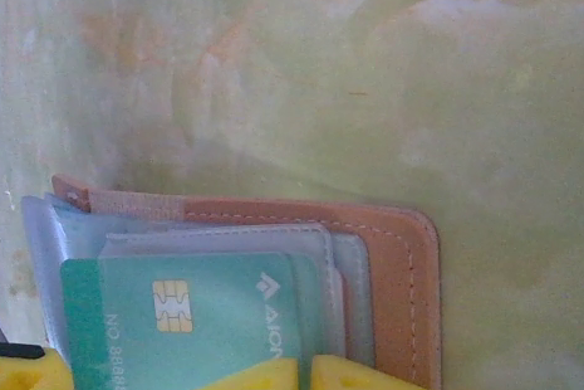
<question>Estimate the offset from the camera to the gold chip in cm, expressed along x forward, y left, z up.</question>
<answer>(10.2, 2.6, -2.5)</answer>
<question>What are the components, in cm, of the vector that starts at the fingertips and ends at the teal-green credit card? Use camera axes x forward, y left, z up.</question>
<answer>(0.7, 2.0, 0.9)</answer>
